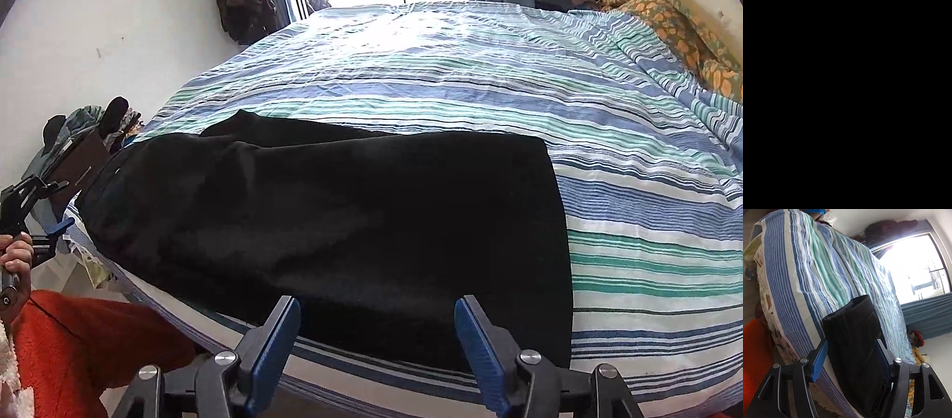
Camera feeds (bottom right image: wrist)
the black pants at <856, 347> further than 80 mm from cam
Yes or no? Yes.
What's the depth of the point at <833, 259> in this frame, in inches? 9.2 in.
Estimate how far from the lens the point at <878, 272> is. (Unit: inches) 26.2 in.
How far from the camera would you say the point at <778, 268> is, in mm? 110 mm.
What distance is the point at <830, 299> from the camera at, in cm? 18.6 cm.
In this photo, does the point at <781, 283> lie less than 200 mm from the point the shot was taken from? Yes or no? Yes.
